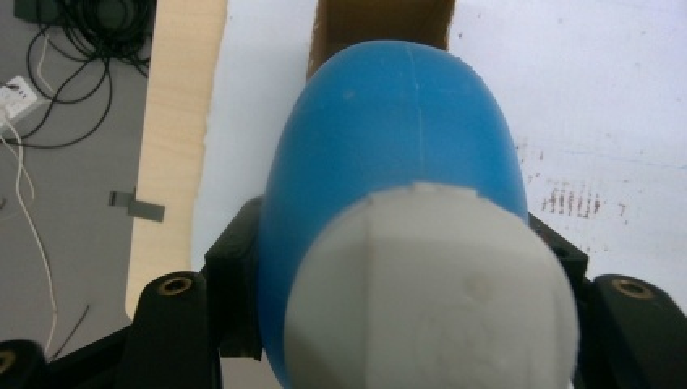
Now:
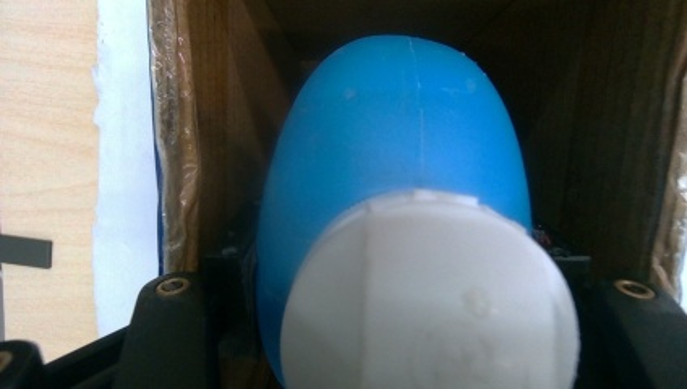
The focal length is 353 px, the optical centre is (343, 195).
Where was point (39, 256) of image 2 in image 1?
[156, 215]
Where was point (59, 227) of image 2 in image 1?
[170, 199]
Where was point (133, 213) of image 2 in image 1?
[218, 194]
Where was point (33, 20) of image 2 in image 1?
[173, 82]
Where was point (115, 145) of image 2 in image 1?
[213, 156]
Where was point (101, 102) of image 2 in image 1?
[208, 132]
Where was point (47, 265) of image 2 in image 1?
[160, 220]
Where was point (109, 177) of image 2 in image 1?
[207, 173]
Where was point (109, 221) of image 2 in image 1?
[204, 197]
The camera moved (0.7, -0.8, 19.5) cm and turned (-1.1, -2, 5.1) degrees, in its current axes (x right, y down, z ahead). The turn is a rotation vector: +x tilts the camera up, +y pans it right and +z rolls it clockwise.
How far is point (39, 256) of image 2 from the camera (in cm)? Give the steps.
In image 1: (156, 215)
Lens distortion: small
Corrected for the turn = (156, 215) rotated by (1.1, 2, -5.1) degrees = (174, 224)
Disparity in x = 174 - 39 = 135 px
Pixels from centre = 174 - 343 = -169 px
Depth = (focal length · move right - pixels from centre · move ahead) / disparity = (353 · 0.7 - (-169) · 19.5) / 135 = (247.1 - (-3295.5)) / 135 = 3542.6 / 135 = 26.2 cm
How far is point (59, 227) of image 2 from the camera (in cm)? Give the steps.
In image 1: (170, 199)
Lens distortion: small
Corrected for the turn = (170, 199) rotated by (1.1, 2, -5.1) degrees = (186, 207)
Disparity in x = 186 - 59 = 127 px
Pixels from centre = 186 - 343 = -157 px
Depth = (focal length · move right - pixels from centre · move ahead) / disparity = (353 · 0.7 - (-157) · 19.5) / 127 = (247.1 - (-3061.5)) / 127 = 3308.6 / 127 = 26.1 cm
